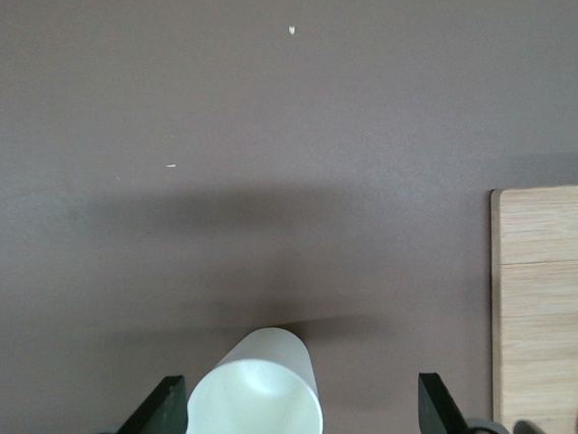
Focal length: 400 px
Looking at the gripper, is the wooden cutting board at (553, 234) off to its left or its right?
Right
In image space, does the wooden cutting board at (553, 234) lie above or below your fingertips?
Above
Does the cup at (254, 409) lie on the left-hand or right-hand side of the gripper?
Left
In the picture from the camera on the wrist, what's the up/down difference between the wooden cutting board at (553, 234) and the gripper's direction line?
Up: 4.9 cm
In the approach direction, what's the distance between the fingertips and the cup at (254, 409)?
10.6 cm
